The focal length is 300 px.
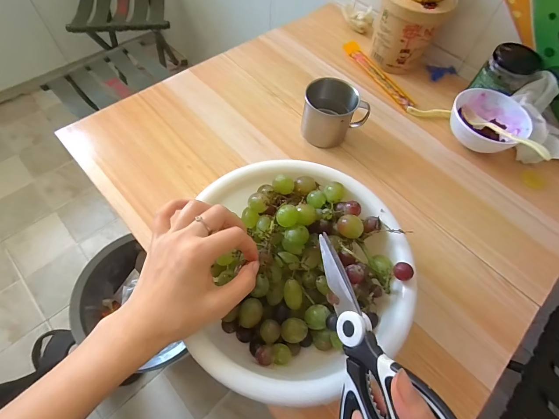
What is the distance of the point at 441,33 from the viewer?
54.7 cm

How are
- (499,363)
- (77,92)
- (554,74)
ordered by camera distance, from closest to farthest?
(499,363) → (554,74) → (77,92)

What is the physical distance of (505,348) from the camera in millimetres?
333

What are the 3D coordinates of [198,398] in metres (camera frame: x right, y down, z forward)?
(-0.191, 0.447, 0.719)

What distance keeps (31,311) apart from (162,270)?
82.5 centimetres

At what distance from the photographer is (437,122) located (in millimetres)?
489

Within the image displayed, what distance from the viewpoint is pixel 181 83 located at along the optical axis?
0.495m

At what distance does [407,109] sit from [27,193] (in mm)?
1125

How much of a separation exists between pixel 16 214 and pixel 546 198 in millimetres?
1310

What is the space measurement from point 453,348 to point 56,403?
363 millimetres

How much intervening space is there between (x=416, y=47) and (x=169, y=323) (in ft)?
1.771

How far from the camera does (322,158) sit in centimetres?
45.1

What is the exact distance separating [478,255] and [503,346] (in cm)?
10.6

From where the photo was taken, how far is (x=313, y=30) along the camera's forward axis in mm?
602

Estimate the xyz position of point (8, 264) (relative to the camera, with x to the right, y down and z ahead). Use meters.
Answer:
(-0.771, 0.157, 0.868)

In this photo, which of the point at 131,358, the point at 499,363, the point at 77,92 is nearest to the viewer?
the point at 131,358

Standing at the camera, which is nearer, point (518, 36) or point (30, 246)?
point (518, 36)

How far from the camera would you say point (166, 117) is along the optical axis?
0.456 m

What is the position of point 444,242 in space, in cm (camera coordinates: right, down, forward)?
(21.5, 4.3, 39.7)

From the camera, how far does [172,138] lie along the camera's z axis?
0.437 m

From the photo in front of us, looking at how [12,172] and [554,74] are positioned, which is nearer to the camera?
[554,74]

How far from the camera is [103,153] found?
41.2 centimetres
